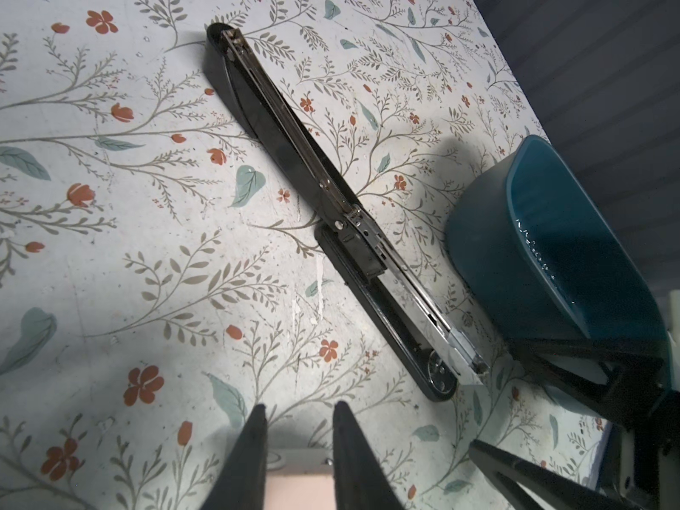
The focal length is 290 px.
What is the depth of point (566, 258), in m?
0.332
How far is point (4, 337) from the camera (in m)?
0.118
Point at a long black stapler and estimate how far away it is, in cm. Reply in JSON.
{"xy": [249, 94], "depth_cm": 18.4}
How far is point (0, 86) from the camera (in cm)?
14.2
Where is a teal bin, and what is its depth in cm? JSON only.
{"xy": [538, 303], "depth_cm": 22.1}
